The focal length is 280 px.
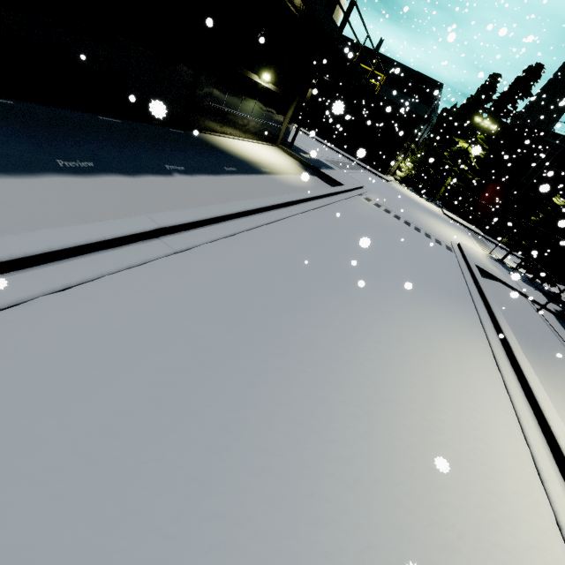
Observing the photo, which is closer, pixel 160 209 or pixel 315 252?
pixel 160 209

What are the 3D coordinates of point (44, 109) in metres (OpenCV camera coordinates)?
(-5.51, -4.00, 6.54)

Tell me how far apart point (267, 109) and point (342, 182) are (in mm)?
5681

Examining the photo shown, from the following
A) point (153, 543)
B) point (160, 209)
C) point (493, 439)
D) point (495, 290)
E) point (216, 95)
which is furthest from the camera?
point (495, 290)

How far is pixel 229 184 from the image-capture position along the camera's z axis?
9.02 metres

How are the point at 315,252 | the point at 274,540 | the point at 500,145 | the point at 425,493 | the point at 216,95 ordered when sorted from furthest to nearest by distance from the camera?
1. the point at 500,145
2. the point at 216,95
3. the point at 315,252
4. the point at 425,493
5. the point at 274,540

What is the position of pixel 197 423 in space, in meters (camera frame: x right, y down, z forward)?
(-0.81, 1.35, 2.70)

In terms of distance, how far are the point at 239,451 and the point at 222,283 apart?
251cm

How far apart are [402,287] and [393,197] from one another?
19.3 m

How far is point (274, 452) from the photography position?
281cm

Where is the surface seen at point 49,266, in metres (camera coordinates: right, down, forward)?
(-2.69, -0.19, 3.27)

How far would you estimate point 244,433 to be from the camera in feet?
9.23

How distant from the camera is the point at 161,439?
246cm

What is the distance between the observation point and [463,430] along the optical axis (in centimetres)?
432

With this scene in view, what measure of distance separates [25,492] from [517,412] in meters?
7.16

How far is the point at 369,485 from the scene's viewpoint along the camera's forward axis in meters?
2.96

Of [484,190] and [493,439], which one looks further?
[484,190]

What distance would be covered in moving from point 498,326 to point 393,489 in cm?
767

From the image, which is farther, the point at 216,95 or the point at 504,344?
the point at 216,95

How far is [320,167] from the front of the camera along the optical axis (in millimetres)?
17766

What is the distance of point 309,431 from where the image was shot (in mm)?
3150

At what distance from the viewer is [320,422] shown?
331cm

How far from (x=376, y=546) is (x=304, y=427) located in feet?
3.77
